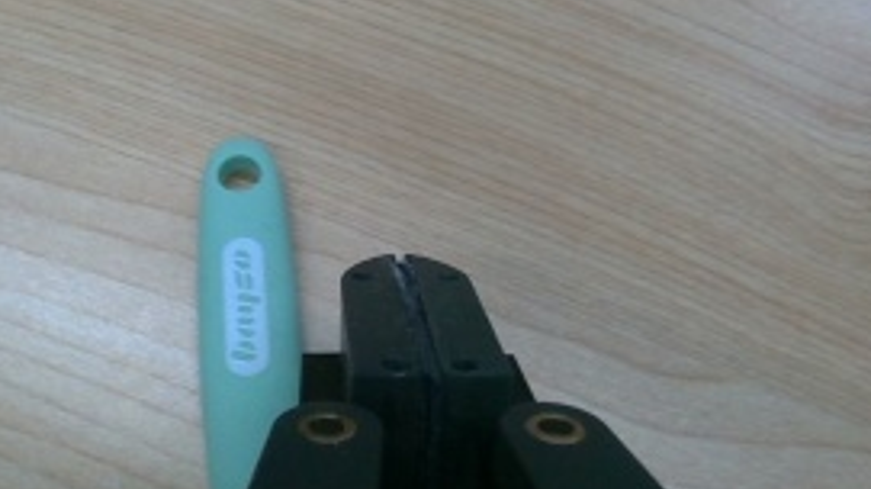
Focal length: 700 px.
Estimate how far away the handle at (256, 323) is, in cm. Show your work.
Actual span: about 1.7 cm
Edge pixels: (201, 325), (301, 322)
Span in pixels = sqrt((301 - 201)^2 + (325 - 322)^2) = 100 px
Distance = focal length * actual span / span in pixels = 700 * 1.7 / 100 = 11.9 cm
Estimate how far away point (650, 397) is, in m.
0.122
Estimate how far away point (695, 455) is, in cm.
11.8
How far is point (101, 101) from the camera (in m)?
0.143
